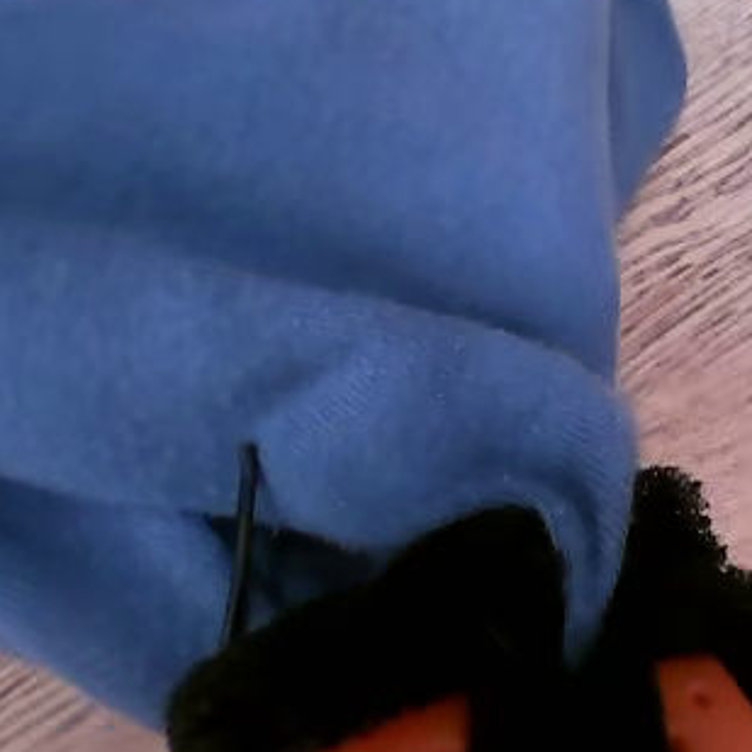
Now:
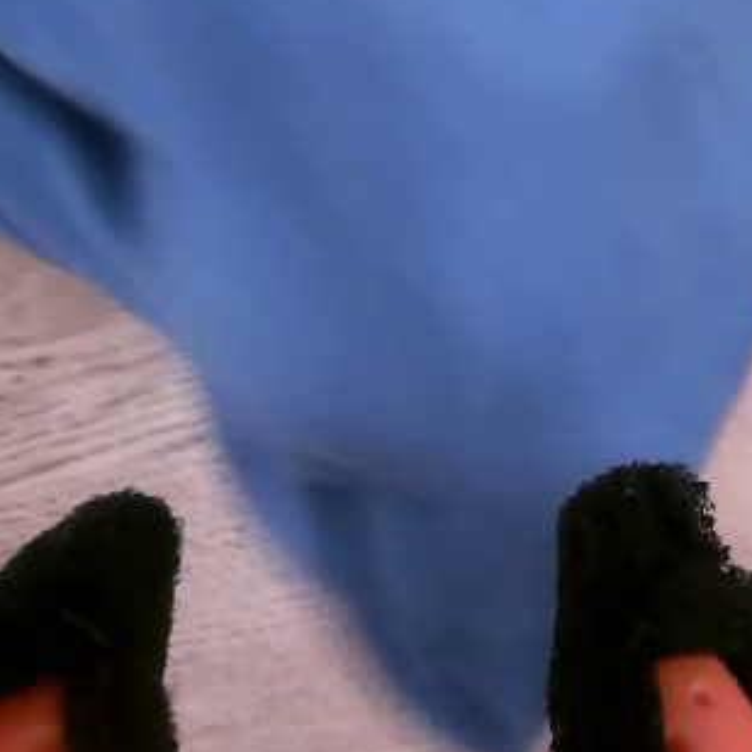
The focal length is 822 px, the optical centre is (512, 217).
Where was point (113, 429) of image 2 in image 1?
[9, 722]
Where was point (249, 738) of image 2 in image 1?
out of view
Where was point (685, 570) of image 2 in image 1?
on the gripper
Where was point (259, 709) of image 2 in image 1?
out of view
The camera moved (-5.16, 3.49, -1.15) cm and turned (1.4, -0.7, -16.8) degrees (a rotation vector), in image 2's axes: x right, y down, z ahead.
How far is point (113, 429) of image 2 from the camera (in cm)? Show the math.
Match in image 1: (9, 722)
Lens distortion: small
Without the rotation = (9, 722) rotated by (-1.4, 0.7, 16.8) degrees = (-111, 578)
Disparity in x = -111 − 113 = -224 px
Pixels from centre = -111 − 512 = -623 px
Depth = (focal length × move right − pixels from centre × move ahead) / disparity = (822 × (-5.16) − (-623) × (-1.15)) / (-224) = (-4241.52 − 716.45) / (-224) = -4957.97 / (-224) = 22.1 cm
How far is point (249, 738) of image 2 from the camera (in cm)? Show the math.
Match in image 1: out of view, so can't triangulate
Depth by eye ≈ 20.5 cm
